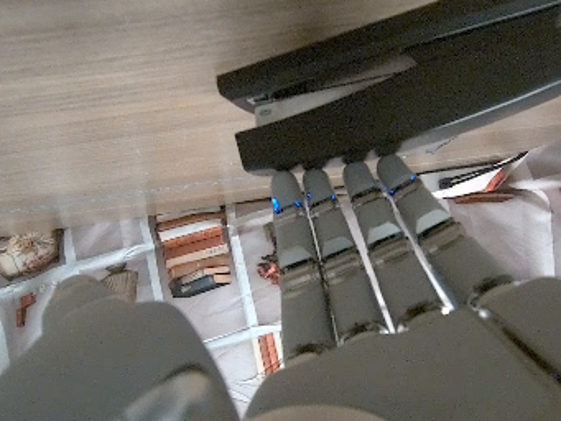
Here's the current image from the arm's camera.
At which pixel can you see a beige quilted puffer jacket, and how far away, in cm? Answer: no beige quilted puffer jacket visible
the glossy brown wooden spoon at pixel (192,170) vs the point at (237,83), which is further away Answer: not in view
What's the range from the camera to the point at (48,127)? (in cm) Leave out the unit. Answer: 22.9
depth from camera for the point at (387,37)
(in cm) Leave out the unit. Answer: 15.3
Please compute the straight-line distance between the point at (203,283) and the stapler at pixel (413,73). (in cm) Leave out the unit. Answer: 63.6
